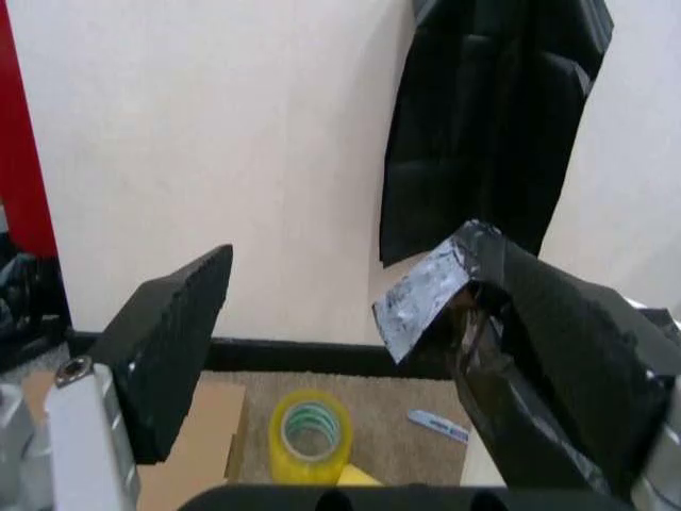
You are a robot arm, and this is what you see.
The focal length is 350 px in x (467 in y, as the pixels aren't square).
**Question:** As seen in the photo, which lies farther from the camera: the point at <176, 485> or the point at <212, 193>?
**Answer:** The point at <212, 193>.

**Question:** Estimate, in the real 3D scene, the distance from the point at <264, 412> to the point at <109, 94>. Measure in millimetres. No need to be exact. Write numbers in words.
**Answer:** Four hundred twelve millimetres.

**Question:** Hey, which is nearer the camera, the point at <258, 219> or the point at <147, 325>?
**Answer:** The point at <147, 325>.

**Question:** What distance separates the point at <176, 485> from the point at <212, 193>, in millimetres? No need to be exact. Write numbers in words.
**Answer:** Two hundred ninety-two millimetres.

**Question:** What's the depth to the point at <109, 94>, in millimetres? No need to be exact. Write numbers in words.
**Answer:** Four hundred forty-nine millimetres.

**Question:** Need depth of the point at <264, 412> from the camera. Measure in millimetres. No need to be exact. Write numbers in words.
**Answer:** Five hundred sixty-six millimetres.

